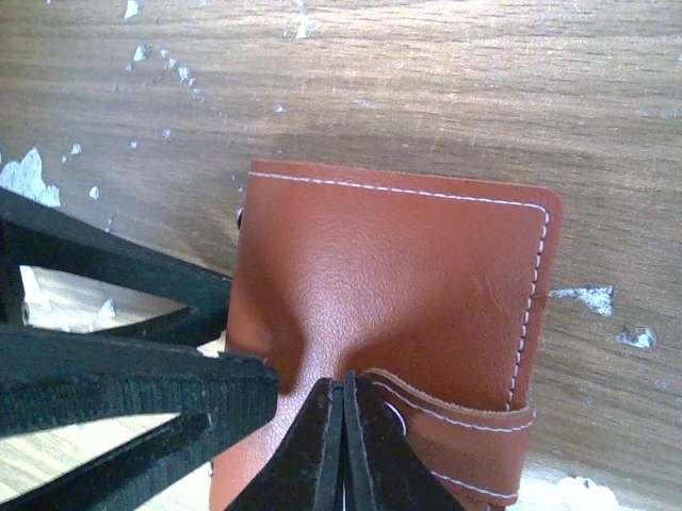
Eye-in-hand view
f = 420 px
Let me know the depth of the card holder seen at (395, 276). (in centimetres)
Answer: It's 9.1 centimetres away.
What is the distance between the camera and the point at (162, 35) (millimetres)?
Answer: 133 millimetres, roughly.
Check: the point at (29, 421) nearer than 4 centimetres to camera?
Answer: Nope.
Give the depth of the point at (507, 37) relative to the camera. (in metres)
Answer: Close to 0.097 metres.
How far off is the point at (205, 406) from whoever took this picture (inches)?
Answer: Maybe 3.2 inches.
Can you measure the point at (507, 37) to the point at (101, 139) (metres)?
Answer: Around 0.133 metres, point to point.
